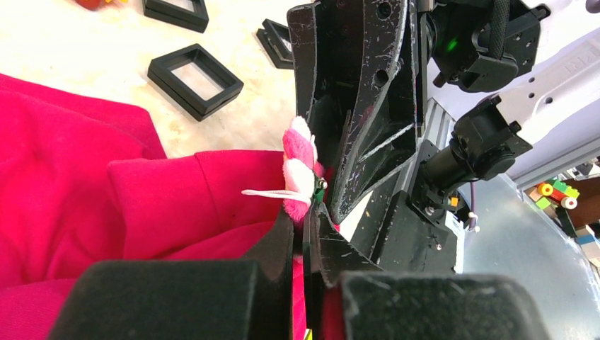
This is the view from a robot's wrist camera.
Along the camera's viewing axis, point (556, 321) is 49 centimeters out.
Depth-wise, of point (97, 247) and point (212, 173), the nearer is point (212, 173).
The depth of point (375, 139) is 18 centimeters.
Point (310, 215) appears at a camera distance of 13 centimeters.
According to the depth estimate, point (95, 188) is 20 centimeters from the camera.
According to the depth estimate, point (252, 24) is 46 centimeters from the camera.
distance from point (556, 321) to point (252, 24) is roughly 67 centimeters
